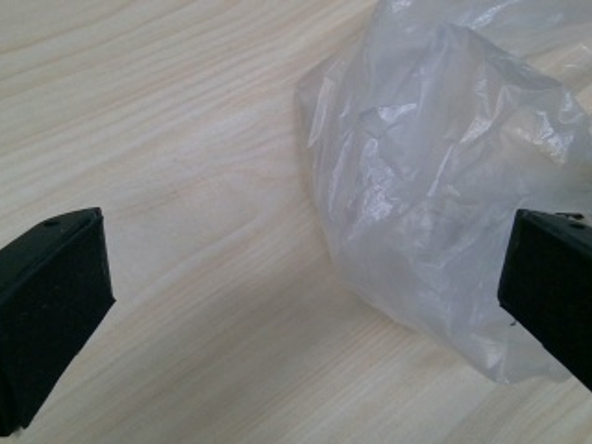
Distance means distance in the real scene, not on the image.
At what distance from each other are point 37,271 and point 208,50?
17.7cm

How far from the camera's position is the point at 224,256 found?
0.586ft

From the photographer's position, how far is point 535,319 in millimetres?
87

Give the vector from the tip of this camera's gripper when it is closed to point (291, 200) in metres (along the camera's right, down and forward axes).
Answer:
(-0.007, -0.012, 0.081)

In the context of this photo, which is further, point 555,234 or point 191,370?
point 191,370

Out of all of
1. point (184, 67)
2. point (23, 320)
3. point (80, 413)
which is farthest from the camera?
point (184, 67)

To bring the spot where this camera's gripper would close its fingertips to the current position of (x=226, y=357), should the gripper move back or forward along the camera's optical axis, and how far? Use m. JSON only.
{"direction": "forward", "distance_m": 0.054}

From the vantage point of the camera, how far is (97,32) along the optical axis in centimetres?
20.4

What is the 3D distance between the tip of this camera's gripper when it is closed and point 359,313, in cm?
8.4

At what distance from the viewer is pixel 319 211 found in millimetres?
187

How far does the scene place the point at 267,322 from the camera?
6.81 inches

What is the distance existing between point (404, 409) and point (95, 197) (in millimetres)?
164

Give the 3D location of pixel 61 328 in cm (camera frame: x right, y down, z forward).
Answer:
(-4.4, 2.0, 7.3)

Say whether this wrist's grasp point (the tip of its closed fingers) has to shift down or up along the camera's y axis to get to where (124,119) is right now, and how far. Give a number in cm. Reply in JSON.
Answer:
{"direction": "up", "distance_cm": 5.2}

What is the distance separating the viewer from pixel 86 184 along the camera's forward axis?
0.18 m

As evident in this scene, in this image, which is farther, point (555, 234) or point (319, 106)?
point (319, 106)

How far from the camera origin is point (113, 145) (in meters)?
0.19

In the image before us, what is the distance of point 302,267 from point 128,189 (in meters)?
0.09

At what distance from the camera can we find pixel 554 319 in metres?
0.08

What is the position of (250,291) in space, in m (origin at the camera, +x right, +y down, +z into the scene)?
(-0.020, 0.031, 0.176)

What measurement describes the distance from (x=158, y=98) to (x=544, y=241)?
178mm

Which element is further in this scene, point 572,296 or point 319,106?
point 319,106

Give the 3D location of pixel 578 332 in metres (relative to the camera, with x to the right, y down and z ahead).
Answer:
(0.052, 0.020, 0.076)

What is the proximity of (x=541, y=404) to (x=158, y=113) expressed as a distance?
22.4cm

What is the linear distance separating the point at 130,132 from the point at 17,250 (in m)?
0.13

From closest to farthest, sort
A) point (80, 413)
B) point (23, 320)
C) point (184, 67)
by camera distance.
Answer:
point (23, 320)
point (80, 413)
point (184, 67)

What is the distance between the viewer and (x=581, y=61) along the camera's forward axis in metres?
0.25
